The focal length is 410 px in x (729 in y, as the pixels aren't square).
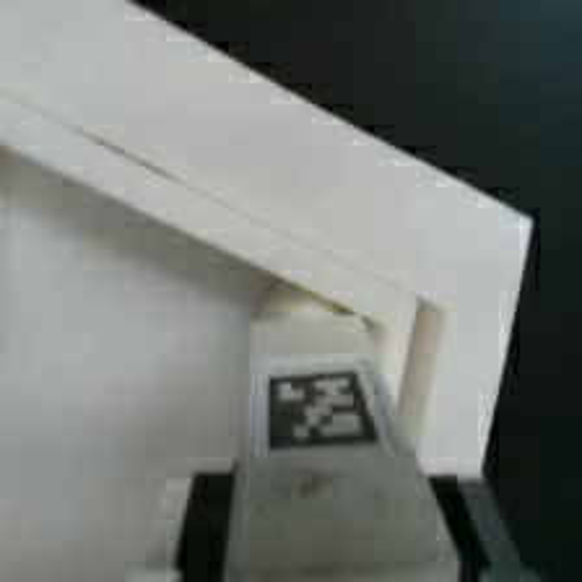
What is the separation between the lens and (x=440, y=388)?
0.120m

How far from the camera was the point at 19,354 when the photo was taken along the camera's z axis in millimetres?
140

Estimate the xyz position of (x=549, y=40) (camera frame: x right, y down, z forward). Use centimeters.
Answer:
(8.6, -4.7, 13.8)

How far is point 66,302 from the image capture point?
0.456ft

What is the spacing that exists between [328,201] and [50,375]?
0.337 ft

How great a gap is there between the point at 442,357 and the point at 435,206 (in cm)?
2.5

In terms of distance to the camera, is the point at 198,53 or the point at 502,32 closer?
the point at 198,53

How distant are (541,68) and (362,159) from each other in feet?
0.247

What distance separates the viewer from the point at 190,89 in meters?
0.105

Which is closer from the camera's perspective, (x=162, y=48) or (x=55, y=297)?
(x=162, y=48)

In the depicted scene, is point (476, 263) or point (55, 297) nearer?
point (476, 263)

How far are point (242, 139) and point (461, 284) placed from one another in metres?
0.065

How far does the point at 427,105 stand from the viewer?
0.455 feet

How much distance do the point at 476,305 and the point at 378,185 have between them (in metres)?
0.035

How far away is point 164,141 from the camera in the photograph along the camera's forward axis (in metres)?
0.106

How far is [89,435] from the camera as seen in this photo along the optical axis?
0.477ft

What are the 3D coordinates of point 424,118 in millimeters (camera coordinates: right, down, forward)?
(44, -32, 139)

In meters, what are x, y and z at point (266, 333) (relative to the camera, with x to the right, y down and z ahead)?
(-0.007, 0.006, 0.099)

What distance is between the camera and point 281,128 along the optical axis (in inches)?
4.22

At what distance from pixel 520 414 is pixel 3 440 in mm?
187

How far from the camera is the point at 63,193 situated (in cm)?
13.4
